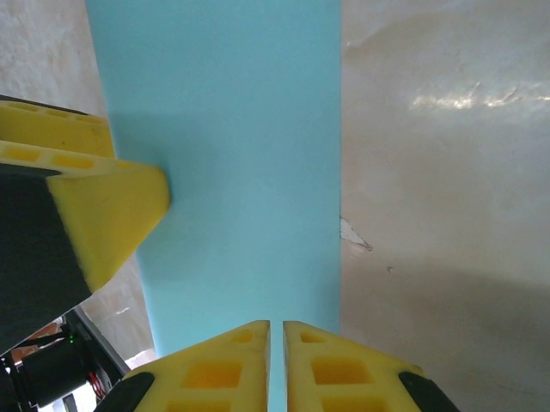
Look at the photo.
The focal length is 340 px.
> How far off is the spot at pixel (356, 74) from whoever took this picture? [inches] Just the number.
3.1
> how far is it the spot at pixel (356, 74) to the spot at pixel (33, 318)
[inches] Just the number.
4.1
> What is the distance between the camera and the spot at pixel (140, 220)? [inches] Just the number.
4.1
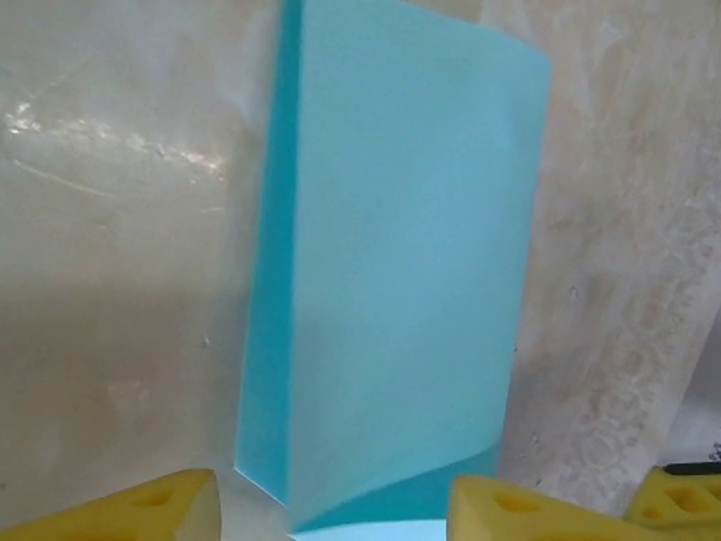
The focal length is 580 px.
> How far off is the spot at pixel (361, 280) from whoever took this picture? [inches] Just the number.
4.8
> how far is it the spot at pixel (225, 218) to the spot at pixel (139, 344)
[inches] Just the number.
1.0
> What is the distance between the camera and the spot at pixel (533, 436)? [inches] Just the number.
10.6
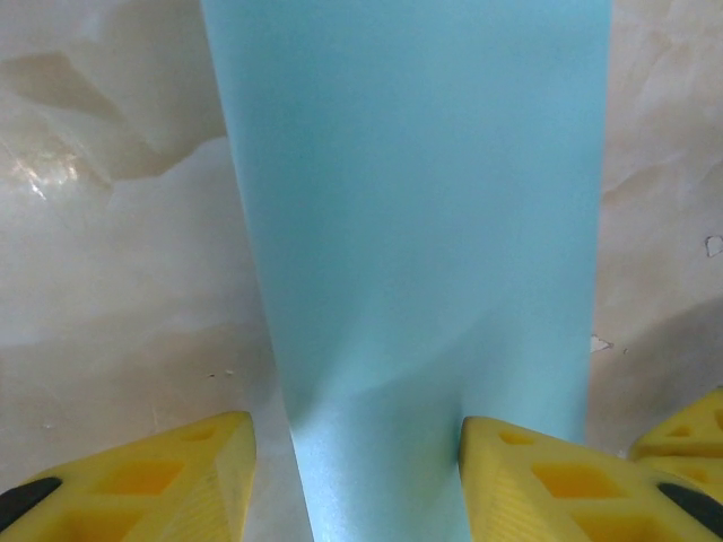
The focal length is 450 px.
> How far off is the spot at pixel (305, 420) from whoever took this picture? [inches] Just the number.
3.9
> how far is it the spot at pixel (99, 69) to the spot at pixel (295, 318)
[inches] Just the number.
2.1
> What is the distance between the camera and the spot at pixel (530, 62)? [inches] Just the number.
3.7
